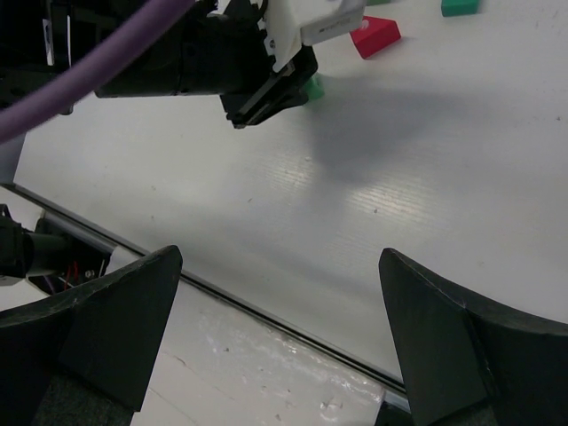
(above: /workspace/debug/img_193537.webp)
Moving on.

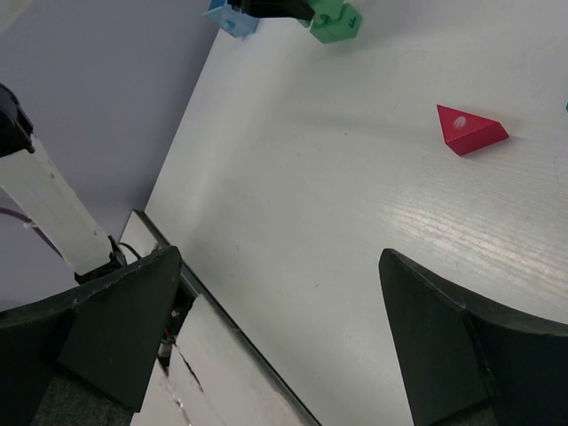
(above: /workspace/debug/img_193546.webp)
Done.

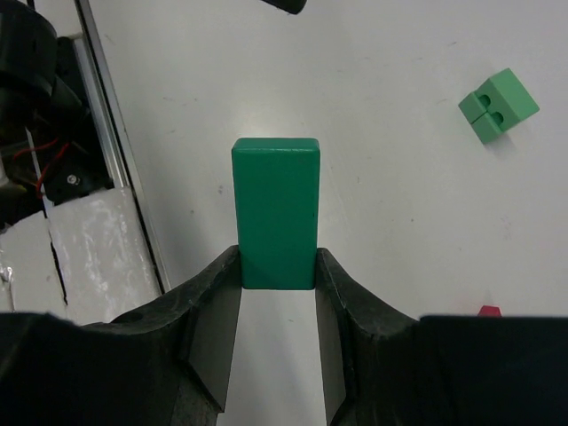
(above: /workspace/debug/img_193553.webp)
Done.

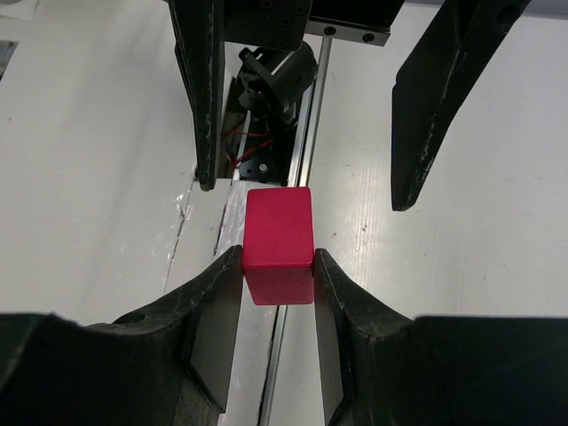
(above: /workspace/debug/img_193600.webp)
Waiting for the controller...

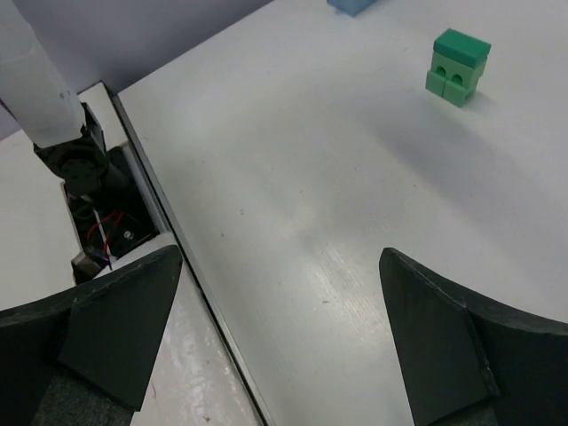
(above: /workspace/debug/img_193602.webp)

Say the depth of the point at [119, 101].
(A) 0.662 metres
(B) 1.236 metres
(A) 0.662 metres

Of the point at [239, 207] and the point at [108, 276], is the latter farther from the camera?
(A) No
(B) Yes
(A) No

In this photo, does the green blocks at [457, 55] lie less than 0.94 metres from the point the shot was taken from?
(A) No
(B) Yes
(B) Yes

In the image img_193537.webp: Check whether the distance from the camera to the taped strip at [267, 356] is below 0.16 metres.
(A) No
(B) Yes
(A) No

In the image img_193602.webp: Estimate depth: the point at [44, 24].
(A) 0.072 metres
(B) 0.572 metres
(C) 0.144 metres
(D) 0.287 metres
(B) 0.572 metres

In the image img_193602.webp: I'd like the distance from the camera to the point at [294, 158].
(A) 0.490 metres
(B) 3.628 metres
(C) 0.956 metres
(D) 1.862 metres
(A) 0.490 metres

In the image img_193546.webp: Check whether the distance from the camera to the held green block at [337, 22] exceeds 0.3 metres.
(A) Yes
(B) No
(A) Yes

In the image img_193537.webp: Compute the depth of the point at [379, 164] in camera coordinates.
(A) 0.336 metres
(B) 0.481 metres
(A) 0.336 metres

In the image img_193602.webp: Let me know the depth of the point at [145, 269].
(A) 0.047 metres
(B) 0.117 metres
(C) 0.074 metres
(B) 0.117 metres

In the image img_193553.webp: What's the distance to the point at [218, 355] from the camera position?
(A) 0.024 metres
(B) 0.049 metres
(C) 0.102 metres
(C) 0.102 metres

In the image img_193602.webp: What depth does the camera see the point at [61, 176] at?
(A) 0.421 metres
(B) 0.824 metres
(A) 0.421 metres

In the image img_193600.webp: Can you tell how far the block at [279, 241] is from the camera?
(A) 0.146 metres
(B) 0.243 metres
(A) 0.146 metres

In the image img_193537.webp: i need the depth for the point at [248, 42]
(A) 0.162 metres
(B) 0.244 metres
(B) 0.244 metres

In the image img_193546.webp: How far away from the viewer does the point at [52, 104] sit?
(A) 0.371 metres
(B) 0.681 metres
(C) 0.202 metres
(B) 0.681 metres

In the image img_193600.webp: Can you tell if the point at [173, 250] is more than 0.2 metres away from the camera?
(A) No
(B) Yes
(B) Yes

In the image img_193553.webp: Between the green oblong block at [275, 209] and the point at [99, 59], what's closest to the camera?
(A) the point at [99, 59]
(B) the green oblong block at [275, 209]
(B) the green oblong block at [275, 209]

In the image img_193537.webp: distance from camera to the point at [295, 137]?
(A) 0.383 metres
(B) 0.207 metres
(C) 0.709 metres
(A) 0.383 metres

